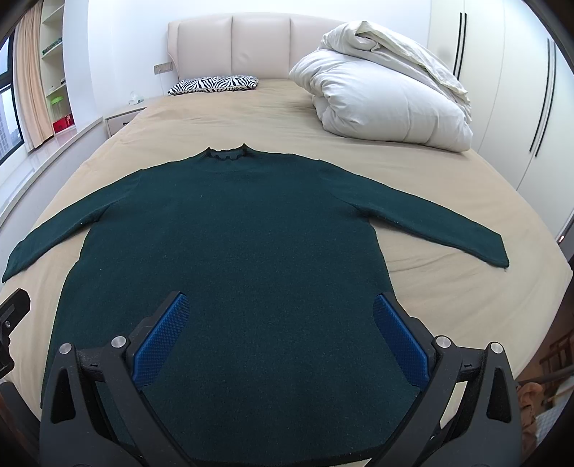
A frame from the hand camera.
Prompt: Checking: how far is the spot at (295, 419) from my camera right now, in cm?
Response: 15.1 cm

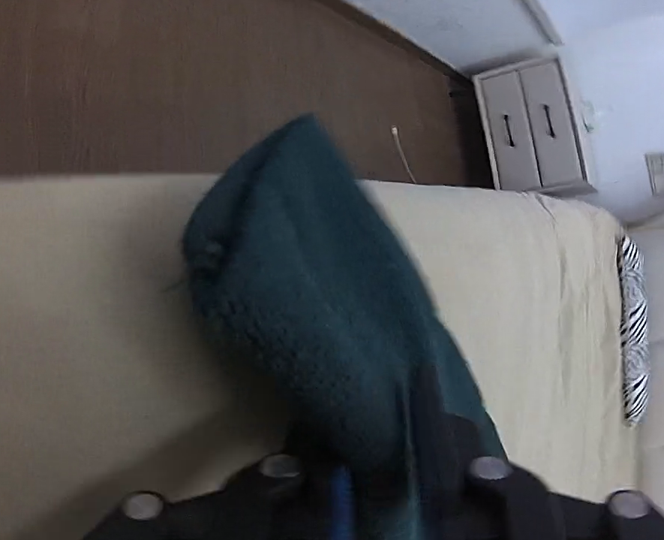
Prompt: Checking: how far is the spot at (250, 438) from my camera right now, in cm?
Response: 11.1 cm

